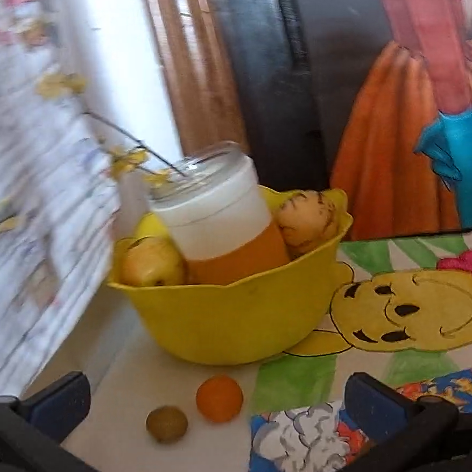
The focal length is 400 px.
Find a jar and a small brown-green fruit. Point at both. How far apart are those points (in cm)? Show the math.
Jar: at (214, 217), depth ≈ 28.0 cm
Small brown-green fruit: at (166, 423), depth ≈ 26.1 cm
Difference in the image plane ≈ 14.7 cm
Depth difference = 28.0 − 26.1 = 1.9 cm
Straight-line distance = √(difference in the image plane² + depth difference²) = √(14.7² + 1.9²) = 14.8 cm
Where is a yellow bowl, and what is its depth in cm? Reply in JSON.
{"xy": [230, 320], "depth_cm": 27.3}
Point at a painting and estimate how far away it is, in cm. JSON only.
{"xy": [457, 93], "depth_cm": 54.4}
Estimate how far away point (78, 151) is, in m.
0.28
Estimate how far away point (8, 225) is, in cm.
21.4
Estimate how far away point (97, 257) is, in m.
0.29
